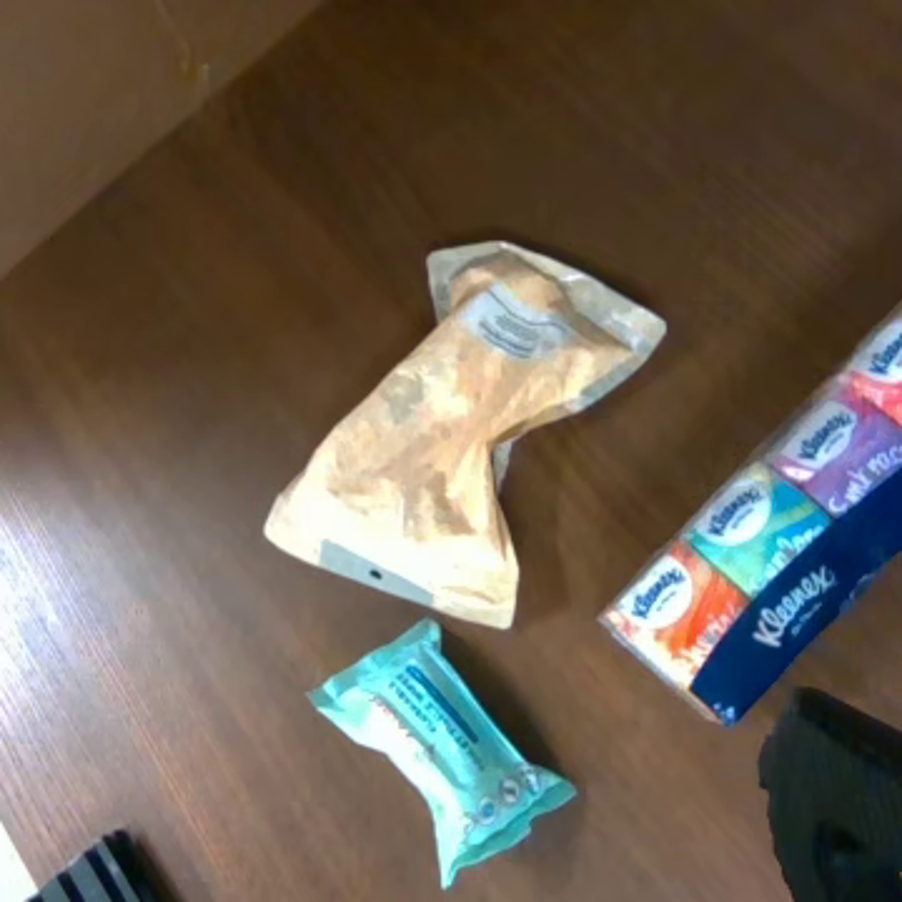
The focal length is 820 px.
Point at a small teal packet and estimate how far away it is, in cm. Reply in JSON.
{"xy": [442, 750], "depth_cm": 39.4}
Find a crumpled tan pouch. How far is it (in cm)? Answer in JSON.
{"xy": [444, 429], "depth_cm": 45.9}
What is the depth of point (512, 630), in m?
0.443
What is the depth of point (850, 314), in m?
0.445
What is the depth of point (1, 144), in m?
0.495
